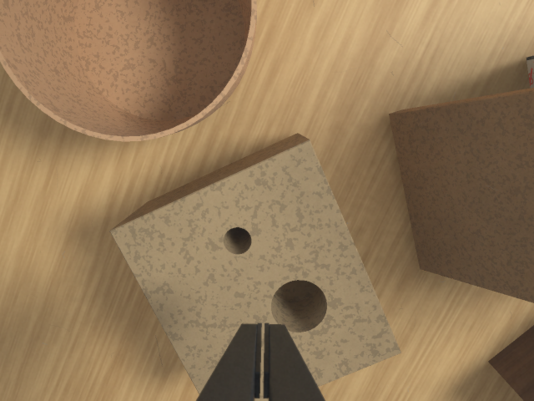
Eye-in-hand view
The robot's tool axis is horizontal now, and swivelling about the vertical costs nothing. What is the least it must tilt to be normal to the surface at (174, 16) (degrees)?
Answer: 90 deg
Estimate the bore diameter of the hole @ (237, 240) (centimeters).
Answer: 1.2 cm
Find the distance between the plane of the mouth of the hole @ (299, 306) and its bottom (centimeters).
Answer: 3.2 cm
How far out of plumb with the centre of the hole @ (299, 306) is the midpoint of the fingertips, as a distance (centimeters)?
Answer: 2.2 cm
